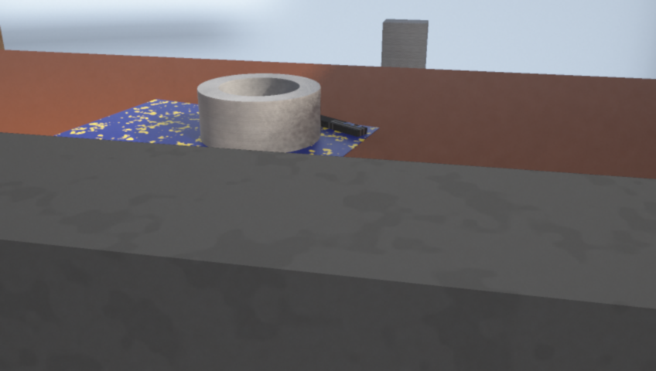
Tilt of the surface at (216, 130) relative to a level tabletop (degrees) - 90°
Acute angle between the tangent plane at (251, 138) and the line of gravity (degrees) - 0°
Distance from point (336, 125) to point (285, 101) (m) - 0.090 m
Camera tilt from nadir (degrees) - 68°
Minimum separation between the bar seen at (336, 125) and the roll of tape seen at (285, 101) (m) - 0.005 m
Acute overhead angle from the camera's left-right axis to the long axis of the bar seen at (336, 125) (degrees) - 44°
